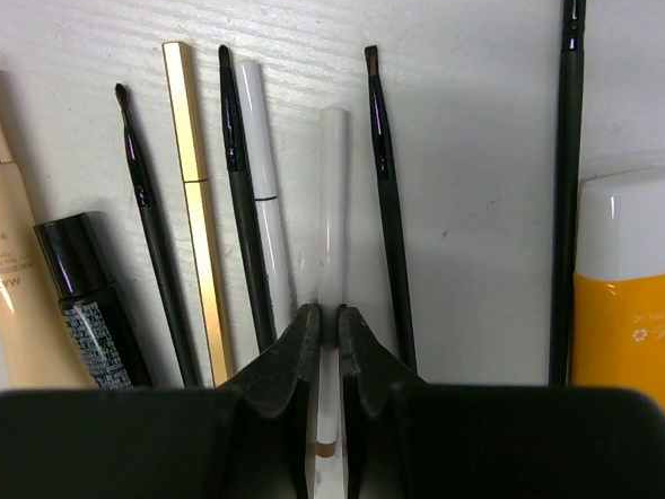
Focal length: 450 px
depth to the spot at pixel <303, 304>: 15 centimetres
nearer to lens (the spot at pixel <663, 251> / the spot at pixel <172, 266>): The spot at pixel <663, 251>
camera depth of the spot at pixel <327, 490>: 17 centimetres
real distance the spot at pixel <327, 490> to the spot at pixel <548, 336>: 10 centimetres
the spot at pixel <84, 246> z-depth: 14 centimetres
